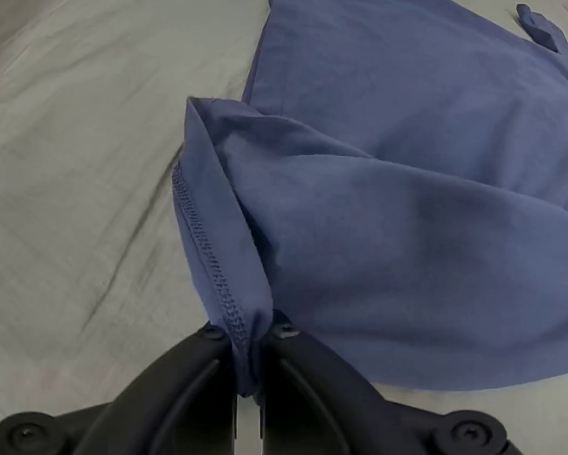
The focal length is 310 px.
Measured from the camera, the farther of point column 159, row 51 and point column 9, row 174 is point column 159, row 51.
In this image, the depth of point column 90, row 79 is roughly 6.3 in.
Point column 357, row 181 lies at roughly 5.5 in from the camera.
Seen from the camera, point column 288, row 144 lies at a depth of 5.9 in.
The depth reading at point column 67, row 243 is 4.9 in.
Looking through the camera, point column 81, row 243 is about 5.0 in away.
